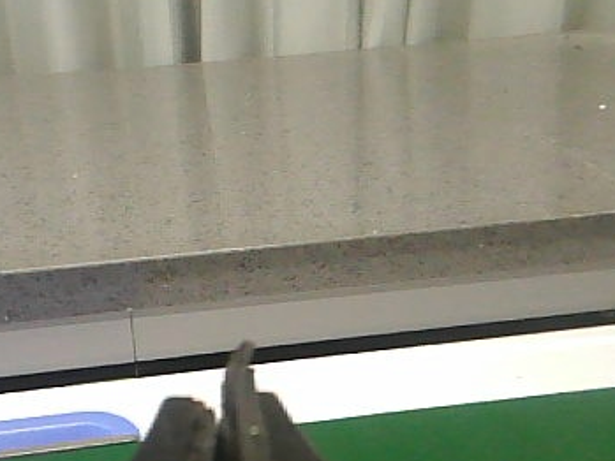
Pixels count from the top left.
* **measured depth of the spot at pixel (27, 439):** 506 mm
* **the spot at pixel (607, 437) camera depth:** 436 mm
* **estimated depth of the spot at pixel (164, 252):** 594 mm
